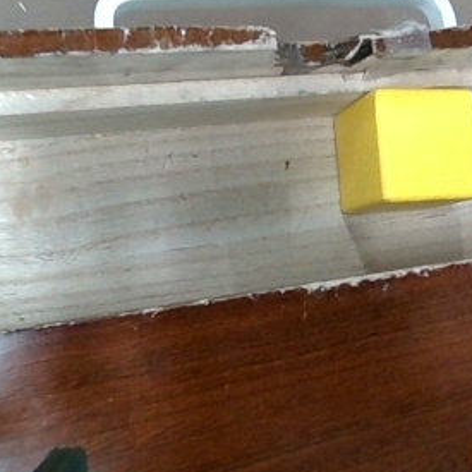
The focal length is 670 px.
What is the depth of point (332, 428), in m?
0.23
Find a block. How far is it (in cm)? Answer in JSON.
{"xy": [409, 148], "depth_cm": 28.5}
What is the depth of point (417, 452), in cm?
23.9
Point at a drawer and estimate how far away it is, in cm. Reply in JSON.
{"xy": [145, 220], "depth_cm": 29.5}
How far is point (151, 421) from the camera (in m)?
0.21
